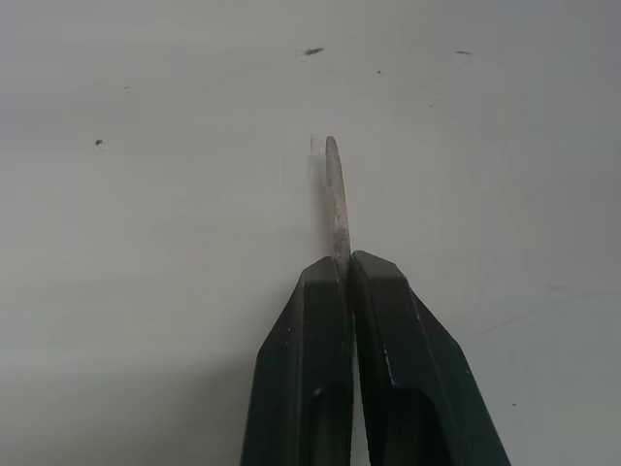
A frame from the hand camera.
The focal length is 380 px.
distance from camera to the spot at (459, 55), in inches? 5.8in
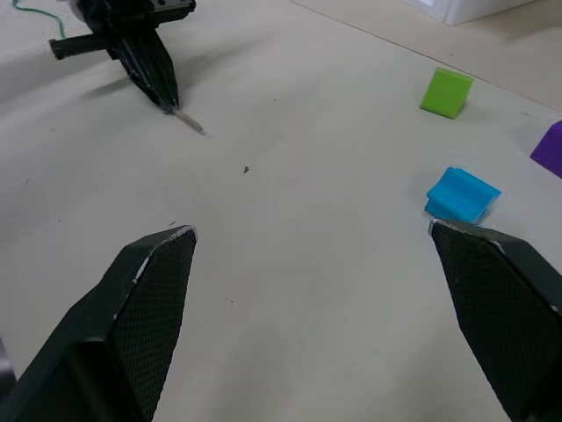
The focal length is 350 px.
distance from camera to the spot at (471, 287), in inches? 3.2in
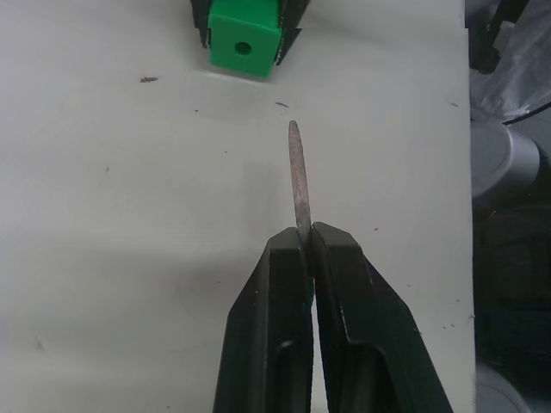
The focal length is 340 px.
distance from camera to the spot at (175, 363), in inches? 4.2in
